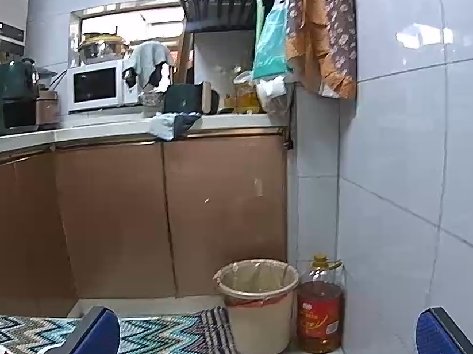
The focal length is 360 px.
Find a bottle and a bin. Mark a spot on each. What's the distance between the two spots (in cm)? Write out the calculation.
Bottle: at (320, 295), depth ≈ 113.3 cm
Bin: at (253, 324), depth ≈ 108.8 cm
Gap across the image ≈ 23.4 cm
Depth gap = 113.3 − 108.8 = 4.5 cm
Distance = √(gap across the image² + depth gap²) = √(23.4² + 4.5²) = 23.8 cm
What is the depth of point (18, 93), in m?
1.109
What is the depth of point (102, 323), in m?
0.098
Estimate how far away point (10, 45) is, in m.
1.284
